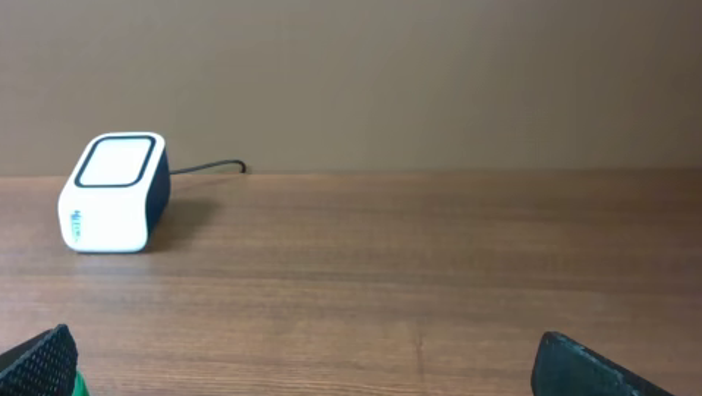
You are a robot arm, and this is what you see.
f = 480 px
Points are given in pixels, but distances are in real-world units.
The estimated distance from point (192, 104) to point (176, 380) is 37.6 cm.
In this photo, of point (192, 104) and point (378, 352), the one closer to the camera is point (378, 352).
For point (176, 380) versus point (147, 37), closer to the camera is point (176, 380).
